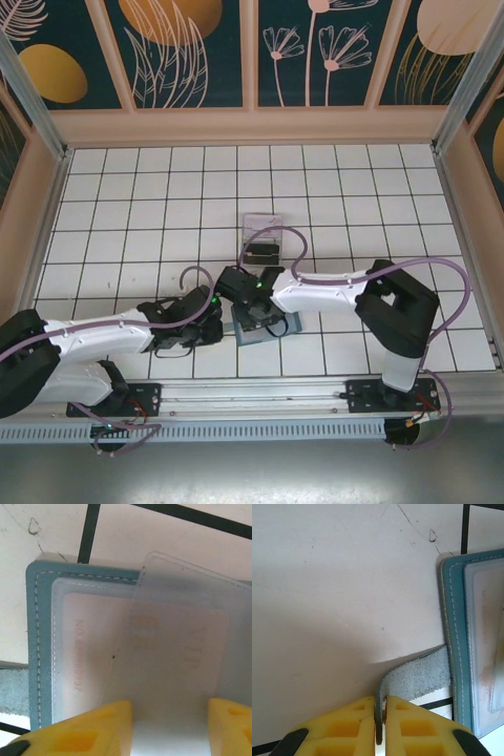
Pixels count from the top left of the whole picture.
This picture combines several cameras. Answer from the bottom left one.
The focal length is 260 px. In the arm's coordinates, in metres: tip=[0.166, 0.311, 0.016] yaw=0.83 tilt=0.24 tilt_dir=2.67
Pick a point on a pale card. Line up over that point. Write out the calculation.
Pale card: at (177, 648)
Spot straight below the gripper: (170, 710)
Gap right in the image ≈ 0.002 m
Gap up in the image ≈ 0.024 m
Image right, in the arm's axes = (cos(yaw), sin(yaw)) = (cos(0.83), sin(0.83)) = (0.675, 0.738)
Image up, in the arm's axes = (-sin(yaw), cos(yaw)) = (-0.738, 0.675)
Move = gap right × image right + gap up × image up = 0.002 × (0.675, 0.738) + 0.024 × (-0.738, 0.675) = (-0.016, 0.018) m
New position = tip + move = (0.166, 0.311) + (-0.016, 0.018) = (0.150, 0.329) m
Length of the move = √((-0.016)² + 0.018²) = 0.024 m
Already lined up (within 0.02 m)? 0.024 ≥ 0.02, so no
